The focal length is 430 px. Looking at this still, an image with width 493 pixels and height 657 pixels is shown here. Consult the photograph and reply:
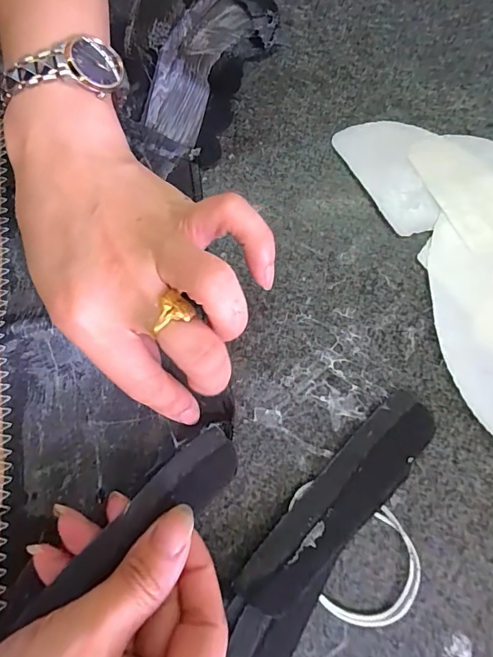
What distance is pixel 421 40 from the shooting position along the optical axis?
0.249 meters

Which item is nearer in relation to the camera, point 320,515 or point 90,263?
point 90,263

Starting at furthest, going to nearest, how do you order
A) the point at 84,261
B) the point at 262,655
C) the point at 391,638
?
the point at 391,638, the point at 262,655, the point at 84,261

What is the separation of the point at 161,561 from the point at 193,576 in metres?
0.017

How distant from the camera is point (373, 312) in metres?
0.232

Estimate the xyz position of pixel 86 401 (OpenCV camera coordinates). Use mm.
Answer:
(-80, 32, 215)

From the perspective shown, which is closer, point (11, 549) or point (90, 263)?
point (90, 263)

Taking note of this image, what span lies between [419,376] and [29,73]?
0.761ft

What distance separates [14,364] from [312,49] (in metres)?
0.252

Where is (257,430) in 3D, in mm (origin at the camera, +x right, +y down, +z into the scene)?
(3, 44, 223)

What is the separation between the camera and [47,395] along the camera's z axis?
0.213 metres

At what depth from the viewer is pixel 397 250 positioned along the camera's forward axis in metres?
0.236

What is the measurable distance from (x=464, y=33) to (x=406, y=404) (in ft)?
0.753

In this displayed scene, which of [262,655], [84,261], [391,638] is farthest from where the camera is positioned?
[391,638]

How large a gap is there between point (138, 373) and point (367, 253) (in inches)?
5.40

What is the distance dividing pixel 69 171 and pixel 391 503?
20.7cm

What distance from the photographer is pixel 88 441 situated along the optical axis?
0.214 m

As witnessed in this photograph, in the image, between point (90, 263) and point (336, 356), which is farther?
point (336, 356)

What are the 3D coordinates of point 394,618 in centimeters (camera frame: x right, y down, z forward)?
(5.9, 11.6, 22.1)

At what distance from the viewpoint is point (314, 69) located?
24.2 centimetres

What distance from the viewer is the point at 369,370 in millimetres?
230

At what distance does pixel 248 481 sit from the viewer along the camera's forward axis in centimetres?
22.2

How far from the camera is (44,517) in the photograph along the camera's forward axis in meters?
0.209
